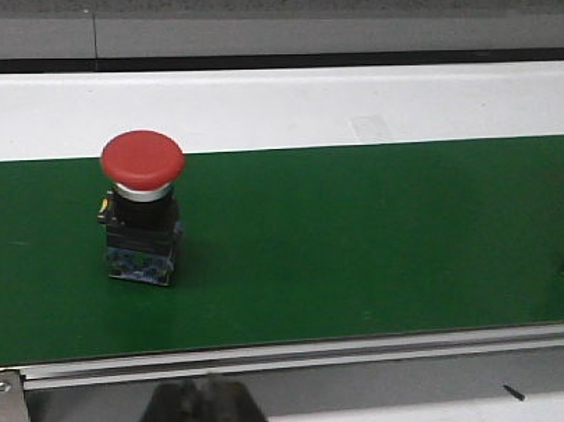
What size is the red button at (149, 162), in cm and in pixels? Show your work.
True size ≈ 3.6 cm
Endpoints: (108, 142), (176, 176)
Size in pixels = √((176 − 108)² + (176 − 142)²) = 76 px
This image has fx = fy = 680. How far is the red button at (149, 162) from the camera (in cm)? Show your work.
Depth = focal length × true size / size in pixels = 680 × 3.6 / 76 = 32.2 cm
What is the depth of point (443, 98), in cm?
61.2
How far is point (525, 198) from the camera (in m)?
0.420
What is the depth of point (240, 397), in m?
0.104
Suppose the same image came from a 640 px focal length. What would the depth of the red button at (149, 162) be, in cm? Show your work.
Depth = focal length × true size / size in pixels = 640 × 3.6 / 76 = 30.3 cm
